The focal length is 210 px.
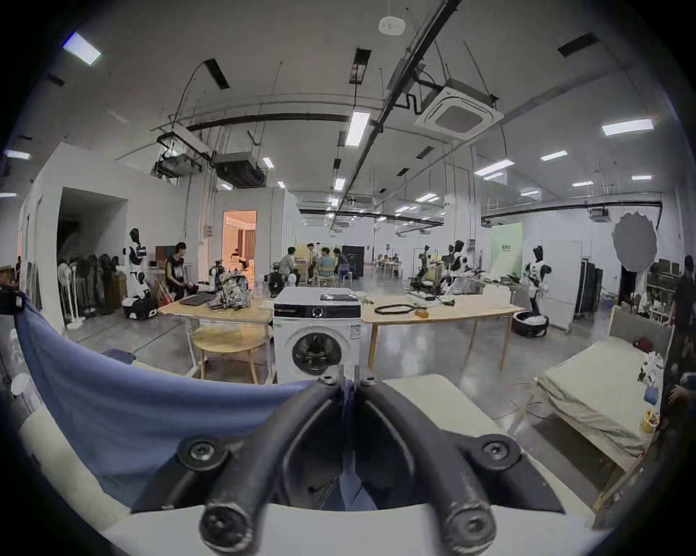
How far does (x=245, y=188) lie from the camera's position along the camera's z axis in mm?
5494

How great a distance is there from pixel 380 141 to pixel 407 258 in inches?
173.52

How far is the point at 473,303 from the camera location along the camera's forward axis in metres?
1.84

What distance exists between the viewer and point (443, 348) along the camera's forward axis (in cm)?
256.4

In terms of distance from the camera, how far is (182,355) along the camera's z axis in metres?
1.71

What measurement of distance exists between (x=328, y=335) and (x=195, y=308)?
1050 mm

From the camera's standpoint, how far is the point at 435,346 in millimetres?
2656

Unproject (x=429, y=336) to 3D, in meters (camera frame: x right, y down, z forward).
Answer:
(1.304, 0.933, 3.045)

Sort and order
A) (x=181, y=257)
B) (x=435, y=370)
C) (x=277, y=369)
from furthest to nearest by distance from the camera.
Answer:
(x=181, y=257) → (x=435, y=370) → (x=277, y=369)

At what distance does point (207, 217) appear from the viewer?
507.2 cm

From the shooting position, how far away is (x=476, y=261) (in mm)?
5734

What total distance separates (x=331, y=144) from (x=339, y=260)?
434.9 centimetres

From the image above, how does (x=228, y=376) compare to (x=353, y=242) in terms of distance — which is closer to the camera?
(x=228, y=376)

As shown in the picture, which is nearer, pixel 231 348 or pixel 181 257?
pixel 231 348

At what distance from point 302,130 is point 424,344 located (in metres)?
6.84

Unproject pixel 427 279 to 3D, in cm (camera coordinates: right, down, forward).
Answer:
(263.8, 5.1, 654.8)

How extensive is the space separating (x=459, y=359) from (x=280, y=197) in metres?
6.03

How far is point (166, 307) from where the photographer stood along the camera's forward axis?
3.976 feet

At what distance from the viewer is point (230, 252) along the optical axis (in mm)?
5936

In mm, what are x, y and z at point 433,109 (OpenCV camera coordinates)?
(1171, -2332, 2051)

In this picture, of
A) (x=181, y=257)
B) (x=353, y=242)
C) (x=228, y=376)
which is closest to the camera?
(x=228, y=376)

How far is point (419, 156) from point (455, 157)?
1.72 m

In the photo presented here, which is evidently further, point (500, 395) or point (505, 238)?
point (505, 238)
